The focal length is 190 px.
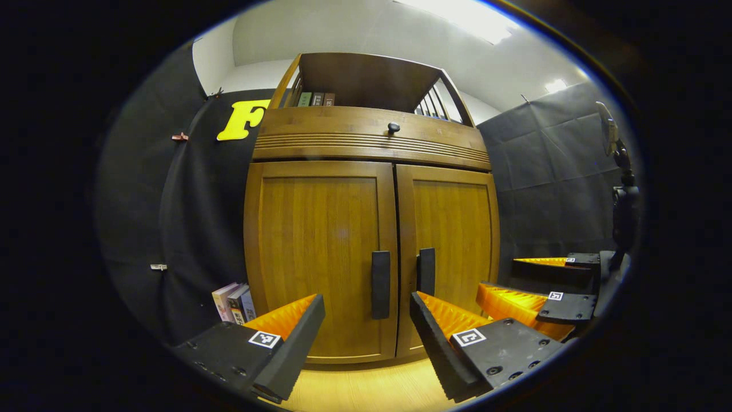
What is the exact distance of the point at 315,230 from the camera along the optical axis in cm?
31.2

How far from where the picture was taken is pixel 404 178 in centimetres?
34.8

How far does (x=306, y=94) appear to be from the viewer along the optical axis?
1.914 ft

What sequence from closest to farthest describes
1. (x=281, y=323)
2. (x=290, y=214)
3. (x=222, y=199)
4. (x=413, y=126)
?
(x=281, y=323) < (x=290, y=214) < (x=413, y=126) < (x=222, y=199)

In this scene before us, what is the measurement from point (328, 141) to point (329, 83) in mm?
554

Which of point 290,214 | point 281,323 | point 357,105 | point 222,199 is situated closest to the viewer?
point 281,323

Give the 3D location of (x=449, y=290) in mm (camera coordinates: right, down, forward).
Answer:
(186, 205, 332)

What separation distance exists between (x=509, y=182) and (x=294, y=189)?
1.253m

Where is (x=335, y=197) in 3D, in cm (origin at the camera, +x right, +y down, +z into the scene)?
(-5.1, -2.2, 32.5)

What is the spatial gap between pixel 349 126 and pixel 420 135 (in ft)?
0.530

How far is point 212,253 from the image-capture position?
58.1 centimetres

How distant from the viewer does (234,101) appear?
68.6cm

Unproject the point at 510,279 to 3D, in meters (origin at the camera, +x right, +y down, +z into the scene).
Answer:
(0.698, 0.383, 0.596)

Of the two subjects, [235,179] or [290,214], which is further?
[235,179]

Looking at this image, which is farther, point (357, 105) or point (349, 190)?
point (357, 105)

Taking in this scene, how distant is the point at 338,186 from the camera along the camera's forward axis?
1.076ft

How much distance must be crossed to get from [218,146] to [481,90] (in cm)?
301.1

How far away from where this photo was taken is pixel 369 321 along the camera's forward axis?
0.301m

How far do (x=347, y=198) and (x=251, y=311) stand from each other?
1.452ft

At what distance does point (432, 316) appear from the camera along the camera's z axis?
0.101 m

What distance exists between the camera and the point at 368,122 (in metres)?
0.359

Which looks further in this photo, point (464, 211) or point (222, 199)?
point (222, 199)

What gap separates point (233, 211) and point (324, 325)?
652mm
